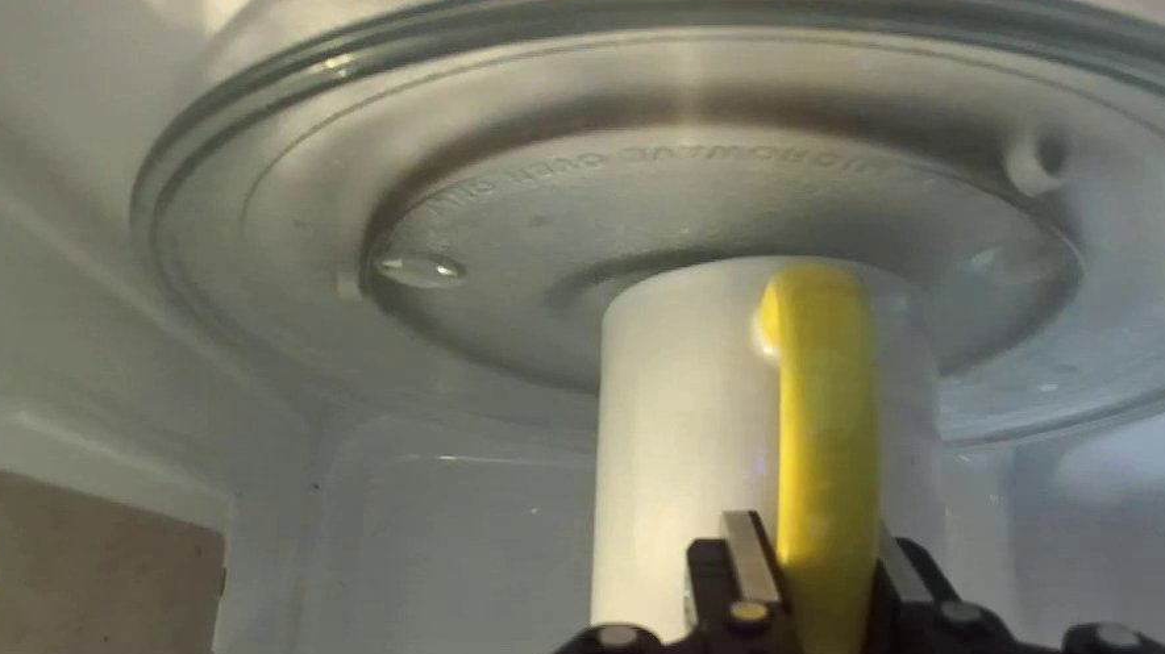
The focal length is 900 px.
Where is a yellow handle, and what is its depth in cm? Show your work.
Location: (828, 411)
Edge pixels: (778, 476), (879, 469)
Size in the image = sqrt((879 - 778)^2 + (476 - 469)^2) = 101 px
True size ≈ 1.6 cm
Distance = focal length * true size / size in the image = 900 * 1.6 / 101 = 14.3 cm
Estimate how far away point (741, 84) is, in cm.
14.2
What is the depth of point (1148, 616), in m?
0.29
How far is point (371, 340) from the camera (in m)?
0.27
